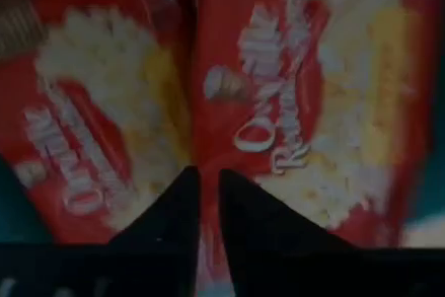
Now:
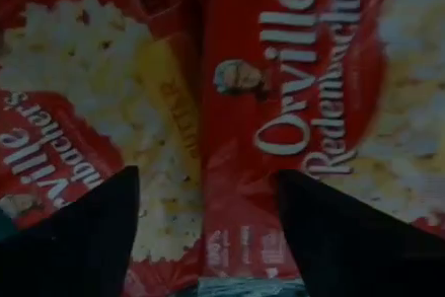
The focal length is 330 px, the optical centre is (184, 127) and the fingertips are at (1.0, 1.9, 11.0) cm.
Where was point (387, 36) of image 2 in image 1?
[323, 59]
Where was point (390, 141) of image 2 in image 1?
[332, 137]
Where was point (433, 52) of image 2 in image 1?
[351, 72]
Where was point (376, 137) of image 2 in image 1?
[322, 134]
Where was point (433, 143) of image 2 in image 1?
[358, 140]
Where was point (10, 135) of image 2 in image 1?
[37, 110]
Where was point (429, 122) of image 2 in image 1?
[355, 123]
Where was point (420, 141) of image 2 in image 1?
[350, 138]
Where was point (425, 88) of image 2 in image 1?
[349, 97]
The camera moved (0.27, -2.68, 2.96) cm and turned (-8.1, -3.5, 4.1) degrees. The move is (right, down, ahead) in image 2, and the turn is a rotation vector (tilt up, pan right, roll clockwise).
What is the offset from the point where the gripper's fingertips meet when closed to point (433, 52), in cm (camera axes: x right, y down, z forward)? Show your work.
Same point in image 1: (351, 72)
Lens distortion: small
Corrected for the turn = (351, 72) rotated by (8.1, 3.5, -4.1) degrees = (378, 6)
Shift in x = 378 − 433 = -55 px
Pixels from centre = 378 − 184 = 194 px
Depth = (focal length × move right − pixels from centre × move ahead) / shift = (330 × 0.27 − 194 × 2.96) / (-55) = (89.1 − 574.24) / (-55) = -485.14 / (-55) = 8.8 cm
Right of the camera ≈ 6.8 cm
Down from the camera ≈ -2.1 cm
Offset = (right, down, depth) − fingertips = (6.8, -2.1, 8.8) − (1.0, 1.9, 11.0) = (5.8, -4.0, -2.2) cm
Between the fingers? no
